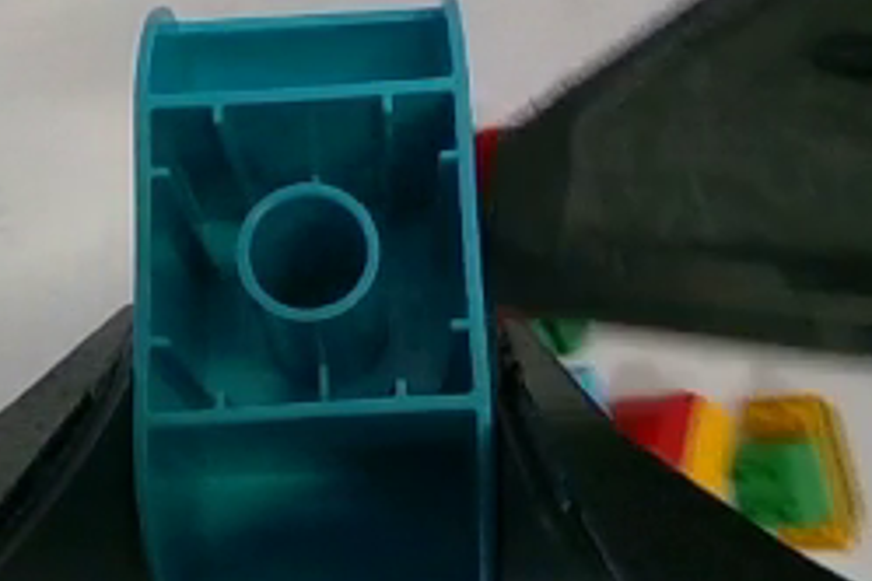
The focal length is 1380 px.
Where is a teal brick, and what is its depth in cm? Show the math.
Pixel: (313, 341)
Edge pixels: (134, 320), (481, 305)
Apparent size = √((481 - 134)² + (320 - 305)²) = 347 px
Physical size ≈ 3.1 cm
Distance = focal length × physical size / apparent size = 1380 × 3.1 / 347 = 12.3 cm
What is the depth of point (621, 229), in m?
0.123
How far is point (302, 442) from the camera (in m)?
0.118
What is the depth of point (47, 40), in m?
0.390
